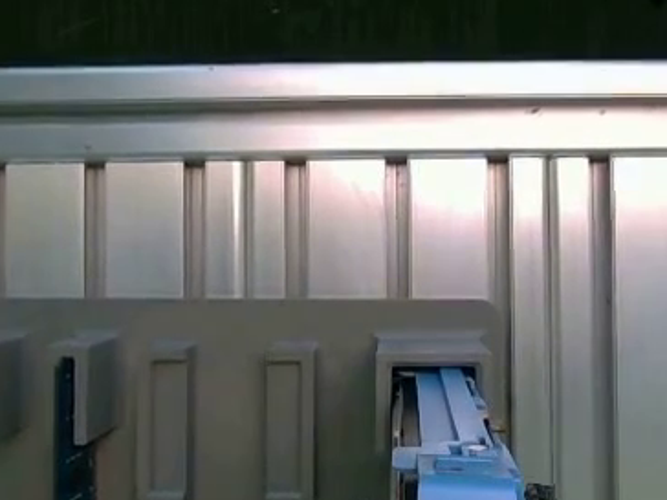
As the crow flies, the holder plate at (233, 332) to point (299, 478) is 2 inches.
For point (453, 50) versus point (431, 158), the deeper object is point (453, 50).
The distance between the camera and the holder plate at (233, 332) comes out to 11 inches.
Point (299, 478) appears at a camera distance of 11 inches.
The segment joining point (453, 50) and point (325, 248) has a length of 33 inches.
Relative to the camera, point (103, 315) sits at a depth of 11 inches.
